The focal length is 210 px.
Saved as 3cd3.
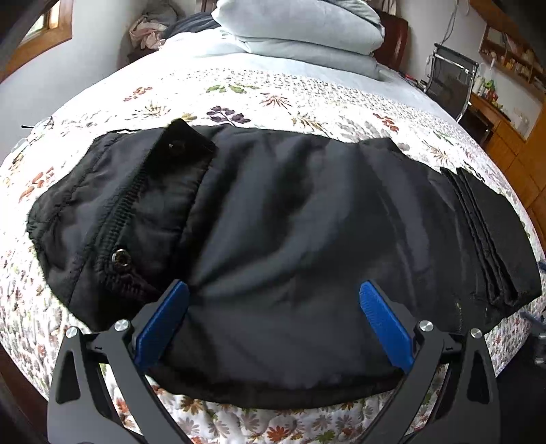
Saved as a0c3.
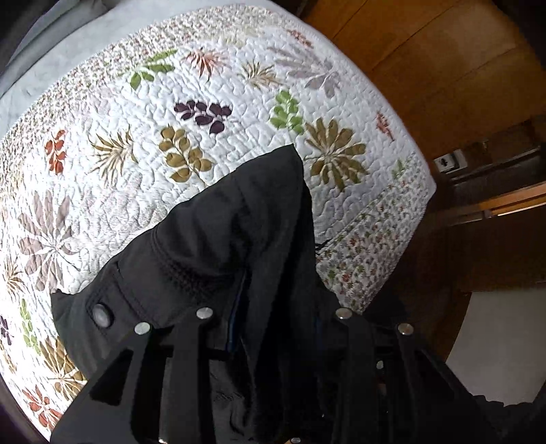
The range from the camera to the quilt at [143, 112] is 240mm.
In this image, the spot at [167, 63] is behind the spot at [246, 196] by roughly 138mm.
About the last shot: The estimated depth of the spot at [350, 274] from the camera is 308mm.
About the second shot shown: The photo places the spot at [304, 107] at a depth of 329mm.
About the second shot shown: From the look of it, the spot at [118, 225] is 214mm from the camera.
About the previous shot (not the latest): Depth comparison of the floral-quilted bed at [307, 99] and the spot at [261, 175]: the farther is the floral-quilted bed at [307, 99].
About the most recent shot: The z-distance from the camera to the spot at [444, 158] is 1045mm.
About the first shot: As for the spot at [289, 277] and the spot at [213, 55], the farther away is the spot at [213, 55].
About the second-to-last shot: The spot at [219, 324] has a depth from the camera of 103mm.
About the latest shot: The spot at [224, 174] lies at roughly 267mm from the camera.
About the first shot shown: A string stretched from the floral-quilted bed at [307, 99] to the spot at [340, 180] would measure 343mm.
